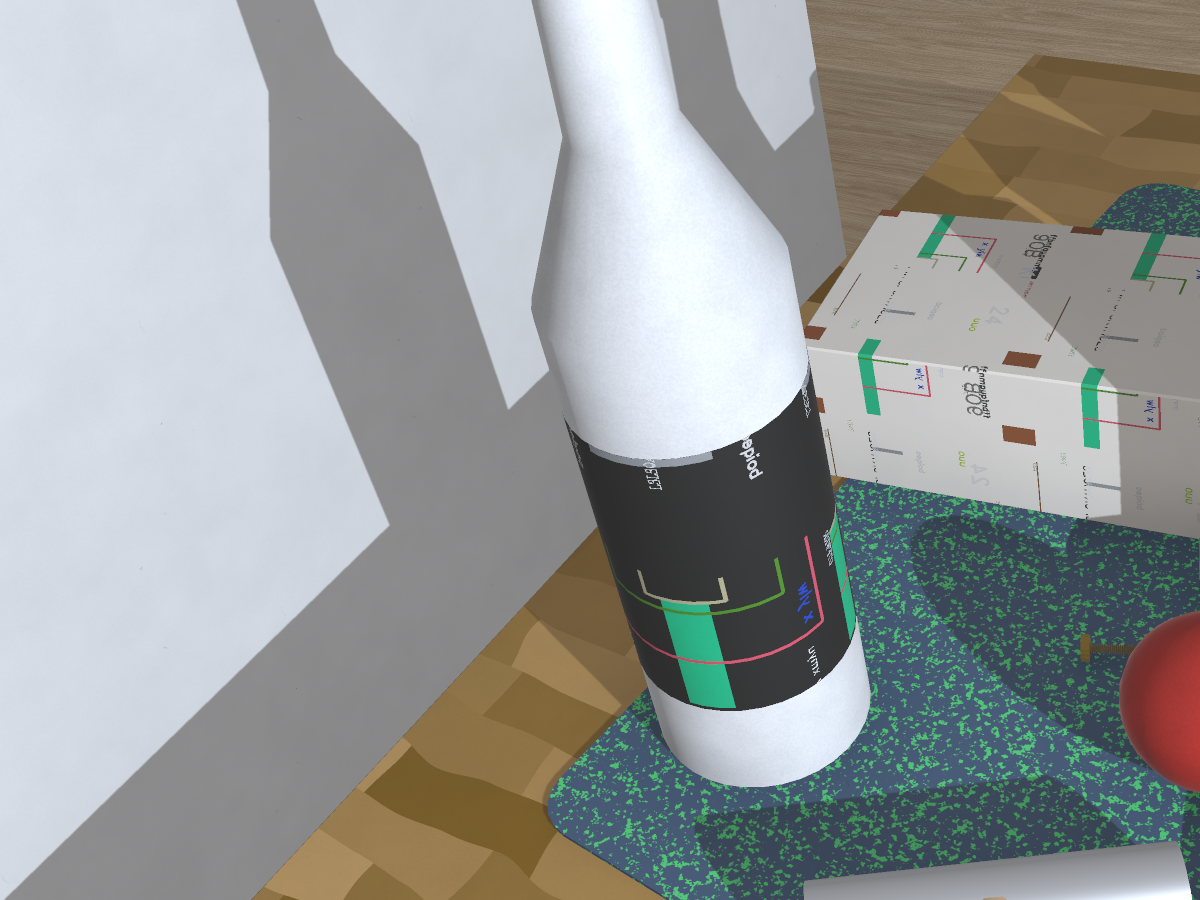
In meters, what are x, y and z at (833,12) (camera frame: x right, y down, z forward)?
(0.408, -0.765, 2.932)

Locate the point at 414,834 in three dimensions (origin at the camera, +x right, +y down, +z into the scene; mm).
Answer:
(-65, 136, 592)

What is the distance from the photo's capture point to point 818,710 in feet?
1.820

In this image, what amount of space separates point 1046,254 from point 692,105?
32.5cm

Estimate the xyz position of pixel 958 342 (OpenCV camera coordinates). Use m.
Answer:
(0.133, -0.040, 0.622)

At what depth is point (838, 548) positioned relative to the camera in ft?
1.760

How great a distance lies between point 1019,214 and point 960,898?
39.8cm

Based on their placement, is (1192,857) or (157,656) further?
(157,656)

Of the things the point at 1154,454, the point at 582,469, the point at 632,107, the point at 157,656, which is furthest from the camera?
the point at 157,656

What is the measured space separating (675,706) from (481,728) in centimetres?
9.5

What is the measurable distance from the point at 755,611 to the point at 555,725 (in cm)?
12.8

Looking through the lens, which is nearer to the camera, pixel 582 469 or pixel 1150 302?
pixel 582 469

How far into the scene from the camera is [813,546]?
518 millimetres

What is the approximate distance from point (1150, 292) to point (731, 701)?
226 mm

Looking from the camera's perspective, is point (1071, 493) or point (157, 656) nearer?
point (1071, 493)

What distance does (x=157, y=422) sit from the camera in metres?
0.693

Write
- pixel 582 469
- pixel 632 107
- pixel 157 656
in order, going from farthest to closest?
pixel 157 656
pixel 582 469
pixel 632 107

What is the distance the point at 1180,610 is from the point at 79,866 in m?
0.464

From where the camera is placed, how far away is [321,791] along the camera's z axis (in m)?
0.832

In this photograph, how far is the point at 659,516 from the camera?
49.4cm

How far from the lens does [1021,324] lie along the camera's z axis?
24.48 inches

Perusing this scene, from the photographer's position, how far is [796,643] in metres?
0.532

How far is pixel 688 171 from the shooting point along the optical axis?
1.463ft
